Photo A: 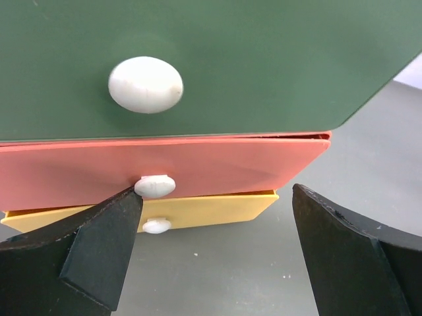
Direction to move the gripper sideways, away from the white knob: right.
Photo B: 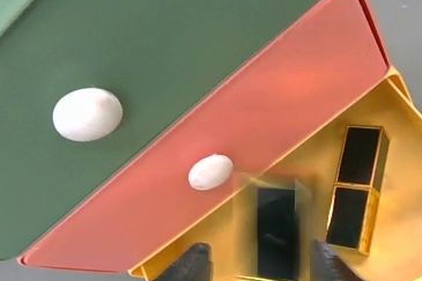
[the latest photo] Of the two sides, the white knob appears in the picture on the left.
